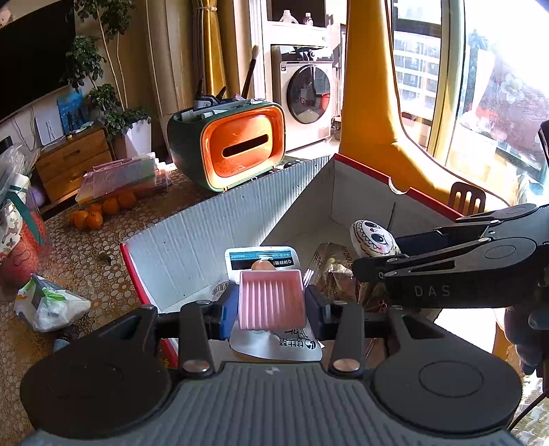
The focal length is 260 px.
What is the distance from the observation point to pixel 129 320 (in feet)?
0.262

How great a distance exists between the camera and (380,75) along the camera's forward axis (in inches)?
20.30

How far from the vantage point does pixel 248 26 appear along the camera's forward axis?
3.882ft

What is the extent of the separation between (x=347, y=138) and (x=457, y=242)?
56.5 cm

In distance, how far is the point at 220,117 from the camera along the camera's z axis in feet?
1.210

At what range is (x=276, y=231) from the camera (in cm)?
32.6

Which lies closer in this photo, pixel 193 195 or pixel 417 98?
pixel 193 195

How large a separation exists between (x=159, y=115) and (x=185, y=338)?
179.9 cm

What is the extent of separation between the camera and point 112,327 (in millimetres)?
73

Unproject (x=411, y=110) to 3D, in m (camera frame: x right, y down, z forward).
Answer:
(1.384, -1.163, 2.072)

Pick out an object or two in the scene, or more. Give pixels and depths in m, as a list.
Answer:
- pink tray (272,298): 0.140 m
- counter (86,250): 0.355 m
- red box (213,226): 0.261 m

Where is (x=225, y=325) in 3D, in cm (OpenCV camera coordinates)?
(-1.9, 4.0, 9.9)

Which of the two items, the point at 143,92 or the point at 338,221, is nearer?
the point at 338,221

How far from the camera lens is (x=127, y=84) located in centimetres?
132.3

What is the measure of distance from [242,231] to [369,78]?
1.737 ft

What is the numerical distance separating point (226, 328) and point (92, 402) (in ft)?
0.218

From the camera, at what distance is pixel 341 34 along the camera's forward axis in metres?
1.765

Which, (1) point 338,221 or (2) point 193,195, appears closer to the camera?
(1) point 338,221
